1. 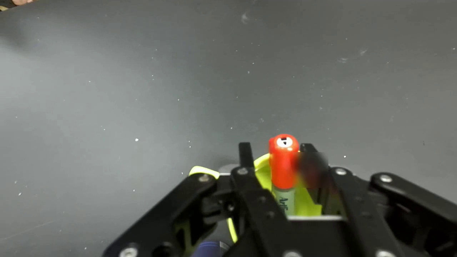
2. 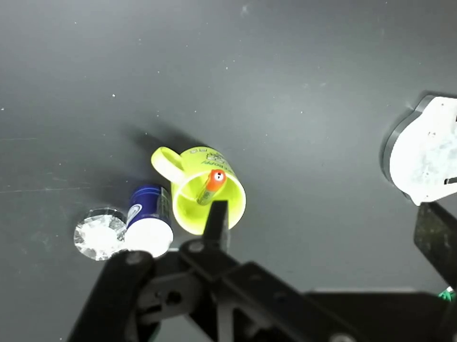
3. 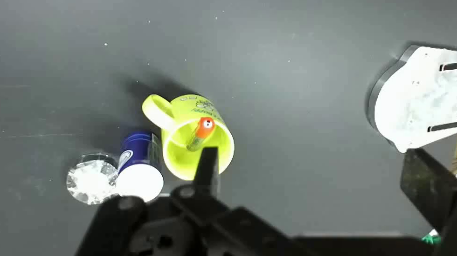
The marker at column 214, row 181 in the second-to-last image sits 389 millimetres from the camera.
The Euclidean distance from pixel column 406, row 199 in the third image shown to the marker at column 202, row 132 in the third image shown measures 506 millimetres.
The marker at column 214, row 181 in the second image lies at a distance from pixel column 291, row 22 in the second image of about 236 millimetres.
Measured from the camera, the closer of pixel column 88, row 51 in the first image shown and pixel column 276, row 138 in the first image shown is pixel column 276, row 138 in the first image shown.
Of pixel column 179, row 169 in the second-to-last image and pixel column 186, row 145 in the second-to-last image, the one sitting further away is pixel column 186, row 145 in the second-to-last image.
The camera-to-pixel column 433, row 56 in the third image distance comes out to 532 millimetres.
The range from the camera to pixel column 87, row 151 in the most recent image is 488 millimetres.
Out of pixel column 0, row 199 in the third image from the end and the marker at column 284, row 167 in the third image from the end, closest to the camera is the marker at column 284, row 167 in the third image from the end.
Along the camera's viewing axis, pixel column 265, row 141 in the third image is 547 millimetres out.
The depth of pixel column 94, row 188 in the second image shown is 481 millimetres.
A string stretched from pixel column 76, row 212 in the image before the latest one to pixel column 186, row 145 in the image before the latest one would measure 171 millimetres.
